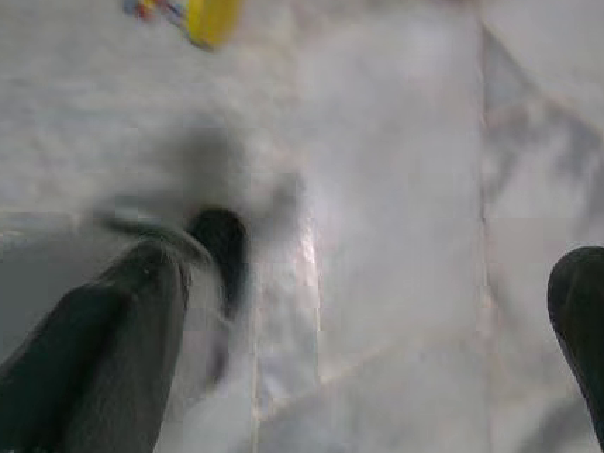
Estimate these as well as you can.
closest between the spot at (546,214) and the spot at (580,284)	The spot at (580,284)
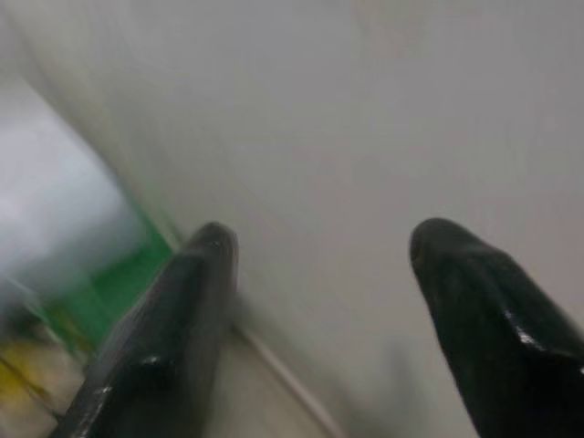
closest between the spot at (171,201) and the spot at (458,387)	The spot at (458,387)
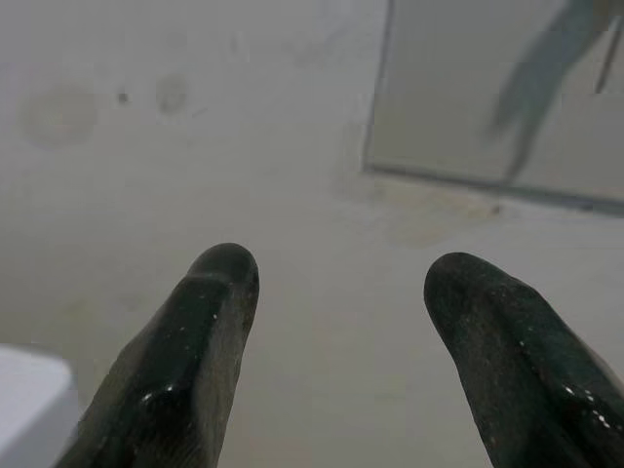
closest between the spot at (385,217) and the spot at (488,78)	The spot at (488,78)
